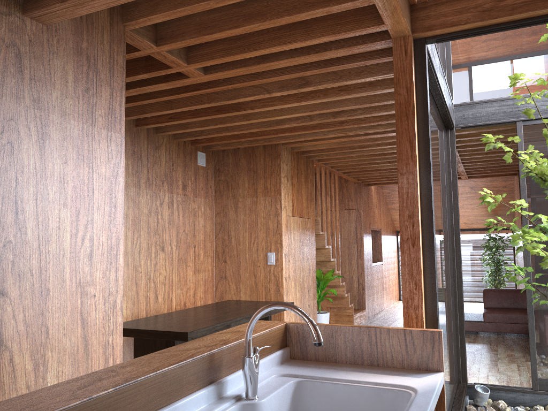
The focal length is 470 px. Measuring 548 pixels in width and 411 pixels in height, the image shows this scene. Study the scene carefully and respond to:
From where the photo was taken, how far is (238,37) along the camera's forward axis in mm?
2652

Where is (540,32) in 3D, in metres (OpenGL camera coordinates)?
(2.24, 1.52, -4.10)

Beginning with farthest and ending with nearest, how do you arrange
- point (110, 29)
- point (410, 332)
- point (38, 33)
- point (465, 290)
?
point (465, 290) > point (110, 29) > point (38, 33) > point (410, 332)

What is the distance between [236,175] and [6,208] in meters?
3.57

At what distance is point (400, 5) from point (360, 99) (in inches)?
58.7

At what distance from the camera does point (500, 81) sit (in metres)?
4.21

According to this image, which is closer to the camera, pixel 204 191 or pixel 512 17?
pixel 512 17

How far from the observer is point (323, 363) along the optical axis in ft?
5.56

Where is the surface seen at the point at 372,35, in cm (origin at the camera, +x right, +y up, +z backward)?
(48, 92, -252)

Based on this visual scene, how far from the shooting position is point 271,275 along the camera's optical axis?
16.2ft

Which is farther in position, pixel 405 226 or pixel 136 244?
pixel 136 244

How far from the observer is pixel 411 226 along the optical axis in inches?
93.4

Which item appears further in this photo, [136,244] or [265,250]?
[265,250]

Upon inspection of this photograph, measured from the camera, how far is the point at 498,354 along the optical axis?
5241mm

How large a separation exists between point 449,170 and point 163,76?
261 centimetres

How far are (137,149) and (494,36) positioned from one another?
3.34m

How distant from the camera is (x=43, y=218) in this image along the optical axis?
181cm

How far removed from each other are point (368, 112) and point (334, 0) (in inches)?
72.1

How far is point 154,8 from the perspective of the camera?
219cm

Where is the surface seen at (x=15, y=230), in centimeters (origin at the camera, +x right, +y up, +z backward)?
(-96, -8, -170)

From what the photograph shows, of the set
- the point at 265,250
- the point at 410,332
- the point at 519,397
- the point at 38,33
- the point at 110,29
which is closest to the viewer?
the point at 410,332

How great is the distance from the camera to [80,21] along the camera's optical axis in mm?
2024

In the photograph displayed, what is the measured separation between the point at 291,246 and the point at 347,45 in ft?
9.42
